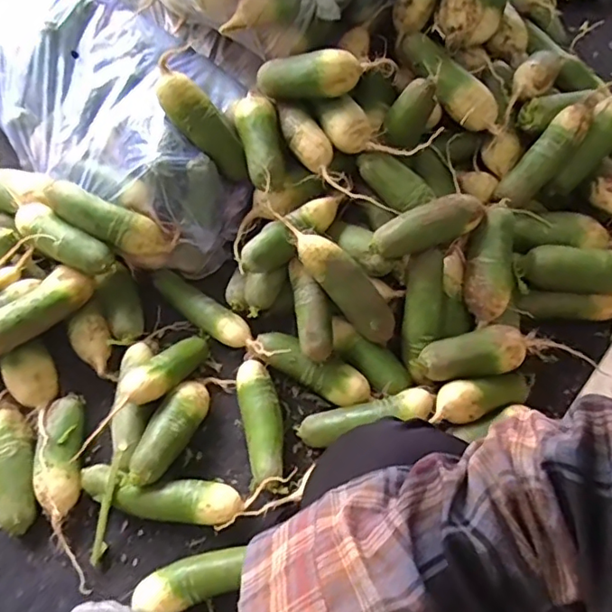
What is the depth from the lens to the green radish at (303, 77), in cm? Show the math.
Edge pixels: (256, 76), (363, 72)
Real size parallel to the image plane: about 14.8 cm
Size in pixels = sqrt((363 - 256)^2 + (76 - 72)^2) = 107 px
Focal length: about 560 px
Distance = focal length * real size / size in pixels = 560 * 14.8 / 107 = 77.5 cm
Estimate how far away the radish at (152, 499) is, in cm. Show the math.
Edge pixels: (81, 484), (240, 509)
Real size parallel to the image plane: about 20.7 cm
Size in pixels = sqrt((240 - 81)^2 + (509 - 484)^2) = 161 px
Distance = focal length * real size / size in pixels = 560 * 20.7 / 161 = 72.0 cm
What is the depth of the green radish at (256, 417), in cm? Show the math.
Edge pixels: (252, 359), (270, 478)
Real size parallel to the image plane: about 16.4 cm
Size in pixels = sqrt((270 - 252)^2 + (478 - 359)^2) = 120 px
Distance = focal length * real size / size in pixels = 560 * 16.4 / 120 = 76.5 cm
